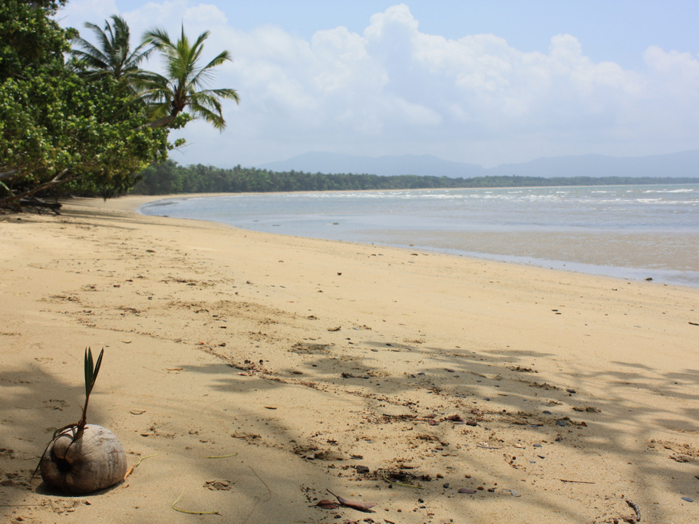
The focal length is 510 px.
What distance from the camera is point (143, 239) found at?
38.8 ft

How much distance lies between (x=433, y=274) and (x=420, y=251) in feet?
16.5

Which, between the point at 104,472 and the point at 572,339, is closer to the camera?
the point at 104,472

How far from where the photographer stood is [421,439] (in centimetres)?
290

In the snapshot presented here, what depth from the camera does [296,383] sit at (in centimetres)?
357

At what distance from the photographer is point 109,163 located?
13.6 meters

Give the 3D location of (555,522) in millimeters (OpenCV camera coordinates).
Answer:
(891, 1131, 2210)

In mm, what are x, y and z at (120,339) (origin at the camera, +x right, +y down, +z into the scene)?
(-1852, 628, 4150)

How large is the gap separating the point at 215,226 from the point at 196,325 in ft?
55.7

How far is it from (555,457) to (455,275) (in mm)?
7870

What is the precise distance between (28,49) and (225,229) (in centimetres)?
812

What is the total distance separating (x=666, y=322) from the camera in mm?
7137

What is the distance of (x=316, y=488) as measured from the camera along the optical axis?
2.35m

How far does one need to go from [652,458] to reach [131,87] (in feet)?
74.8

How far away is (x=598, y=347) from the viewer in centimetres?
542

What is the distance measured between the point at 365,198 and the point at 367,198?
0.20 metres

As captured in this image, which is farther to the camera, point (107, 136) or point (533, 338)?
point (107, 136)

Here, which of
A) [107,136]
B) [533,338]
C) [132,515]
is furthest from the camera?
[107,136]

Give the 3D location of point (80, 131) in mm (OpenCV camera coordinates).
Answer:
(-7093, -3444, 13538)

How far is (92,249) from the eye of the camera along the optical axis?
357 inches

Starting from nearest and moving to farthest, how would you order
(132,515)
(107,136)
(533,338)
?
(132,515)
(533,338)
(107,136)

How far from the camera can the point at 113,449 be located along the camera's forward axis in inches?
86.3

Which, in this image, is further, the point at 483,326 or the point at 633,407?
the point at 483,326
